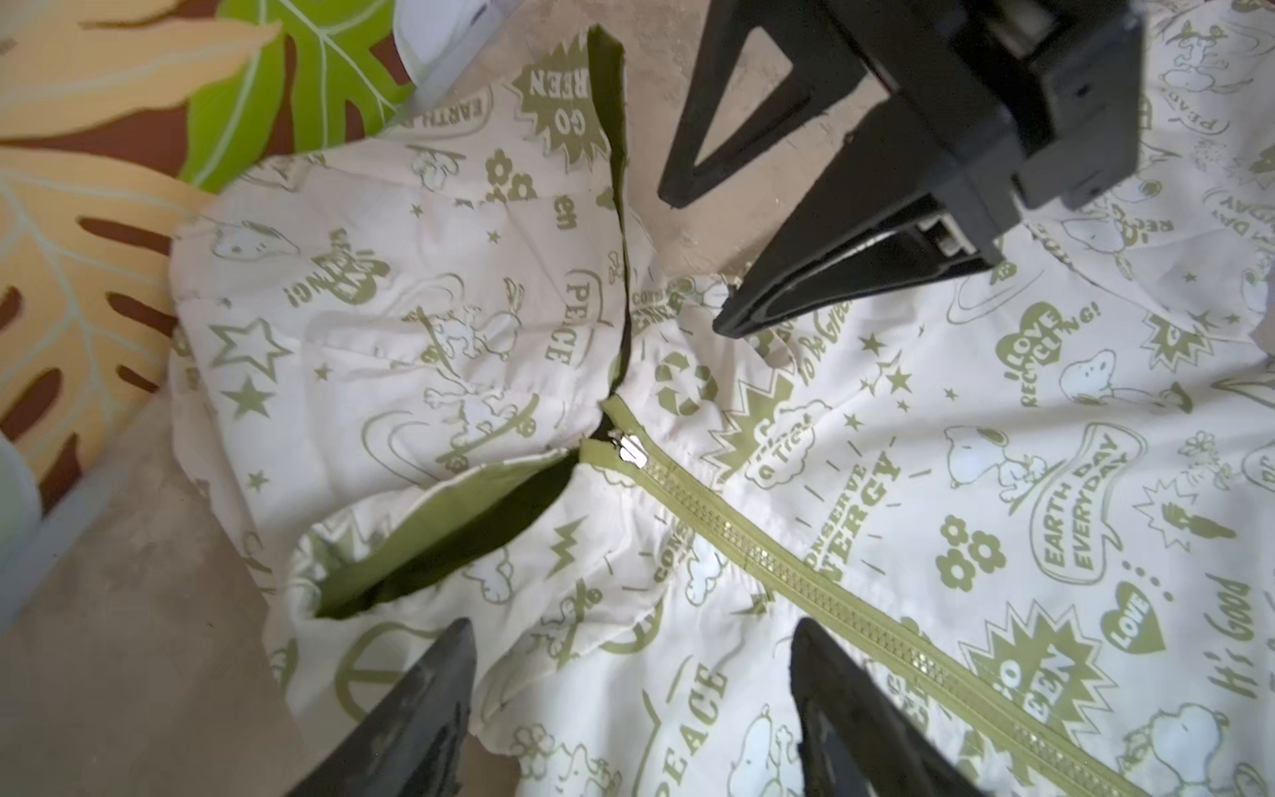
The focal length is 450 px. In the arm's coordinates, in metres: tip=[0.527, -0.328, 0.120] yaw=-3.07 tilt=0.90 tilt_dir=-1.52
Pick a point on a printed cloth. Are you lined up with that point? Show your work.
Printed cloth: pixel (971, 469)
Where the gripper would land, going straight down: (629, 631)
Gap right in the picture ≈ 0.168 m
Gap up in the picture ≈ 0.065 m
Picture right, in the arm's axes = (cos(yaw), sin(yaw)) = (cos(-3.07), sin(-3.07)) = (-0.997, -0.072)
Picture up, in the arm's axes = (-sin(yaw), cos(yaw)) = (0.072, -0.997)
Move = gap right × picture right + gap up × picture up = 0.168 × (-0.997, -0.072) + 0.065 × (0.072, -0.997) = (-0.163, -0.077) m
New position = tip + move = (0.527, -0.328) + (-0.163, -0.077) = (0.364, -0.405) m
Distance to move = √((-0.163)² + (-0.077)²) = 0.180 m
Lined up (within 0.02 m)? 0.180 ≥ 0.02, so no
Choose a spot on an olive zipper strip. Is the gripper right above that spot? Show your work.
Olive zipper strip: pixel (856, 621)
Where the gripper would land, going straight down: (629, 631)
Gap right in the picture ≈ 0.097 m
Gap up in the picture ≈ 0.003 m
Picture right, in the arm's axes = (cos(yaw), sin(yaw)) = (cos(-3.07), sin(-3.07)) = (-0.997, -0.072)
Picture up, in the arm's axes = (-sin(yaw), cos(yaw)) = (0.072, -0.997)
Move = gap right × picture right + gap up × picture up = 0.097 × (-0.997, -0.072) + 0.003 × (0.072, -0.997) = (-0.096, -0.010) m
New position = tip + move = (0.527, -0.328) + (-0.096, -0.010) = (0.431, -0.338) m
Distance to move = √((-0.096)² + (-0.010)²) = 0.097 m
Lined up (within 0.02 m)? 0.097 ≥ 0.02, so no
